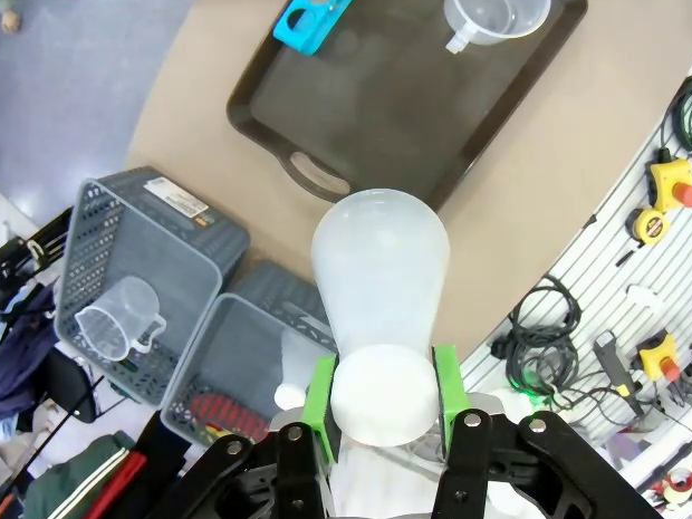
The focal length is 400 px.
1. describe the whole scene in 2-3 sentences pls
A black gripper with green finger pads is holding a whitish plastic container with a rounded cap, in front of a tan tabletop. On the table there's a dark brown tray with a clear cup and a bright blue item on it, and two grey baskets sit to the left, one with a clear mug inside. To the right is a white slatted surface with coiled black cable, yellow boxes with red buttons and a tape measure.
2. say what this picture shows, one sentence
A gripper with green-edged fingers holds a translucent white bottle-like container over a tan table with a dark tray and grey plastic baskets.
3. Depth reading at the point at (381, 270), in centimeters?
Approx. 17.3 cm
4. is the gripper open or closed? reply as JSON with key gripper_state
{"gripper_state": "closed", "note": "closed around a white container"}
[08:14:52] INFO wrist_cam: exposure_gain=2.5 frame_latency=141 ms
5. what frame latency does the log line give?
141 ms
